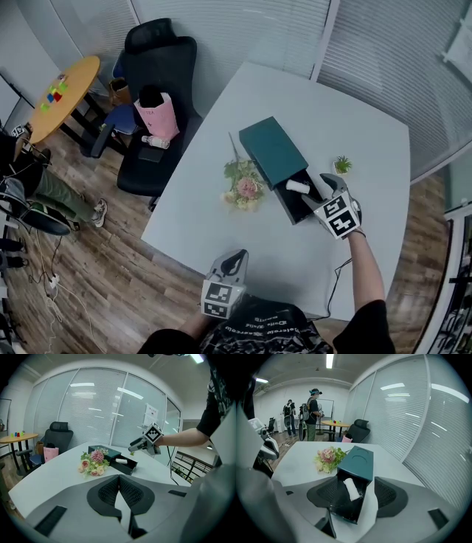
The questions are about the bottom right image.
| the roll located at [351, 490] to the point at [354, 469] straight line | 8.4 cm |
| more distant of the roll located at [351, 490] / the point at [354, 469] | the point at [354, 469] |
| camera-to-point at [342, 420] distance | 306.4 cm |
| further back: the point at [314, 471] or the point at [373, 436] | the point at [373, 436] |
